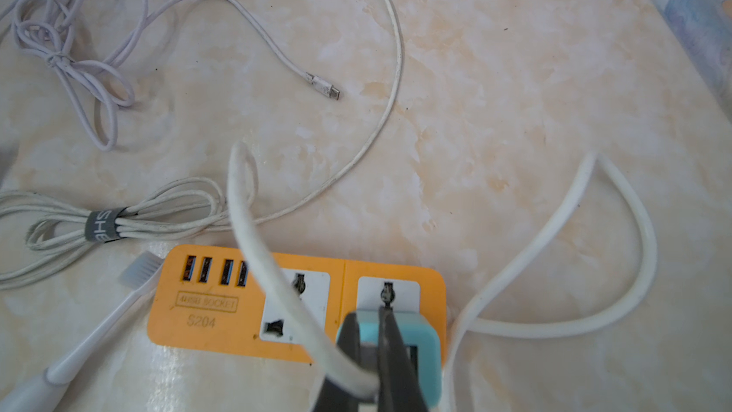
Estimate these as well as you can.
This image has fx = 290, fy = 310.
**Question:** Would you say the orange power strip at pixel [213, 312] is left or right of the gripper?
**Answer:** Left

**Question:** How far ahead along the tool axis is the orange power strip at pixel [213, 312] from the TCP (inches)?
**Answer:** 1.6 in

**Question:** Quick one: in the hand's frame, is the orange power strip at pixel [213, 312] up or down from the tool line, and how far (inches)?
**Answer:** Down 1.7 in

